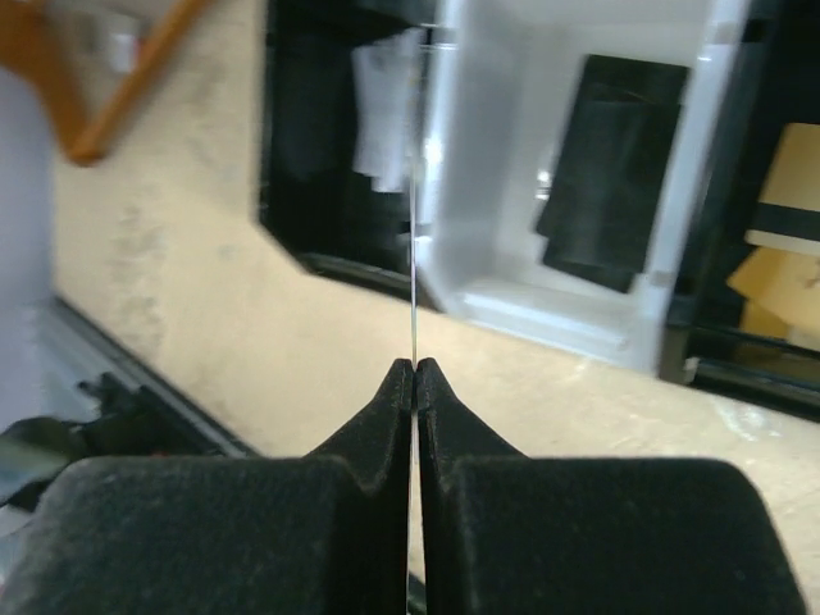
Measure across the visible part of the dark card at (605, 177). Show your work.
True span ≈ 11.4 cm
Endpoints: (582, 278), (633, 61)
Span in the image = √((633 − 582)² + (278 − 61)²) = 223 px
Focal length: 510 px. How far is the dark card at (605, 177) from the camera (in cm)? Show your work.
Distance from the camera = focal length × true span / span in the image = 510 × 11.4 / 223 = 26.1 cm
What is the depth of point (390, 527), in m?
0.05
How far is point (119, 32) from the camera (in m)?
0.46
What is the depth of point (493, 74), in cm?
25.7
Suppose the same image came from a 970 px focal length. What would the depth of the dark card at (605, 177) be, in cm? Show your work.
Distance from the camera = focal length × true span / span in the image = 970 × 11.4 / 223 = 49.6 cm
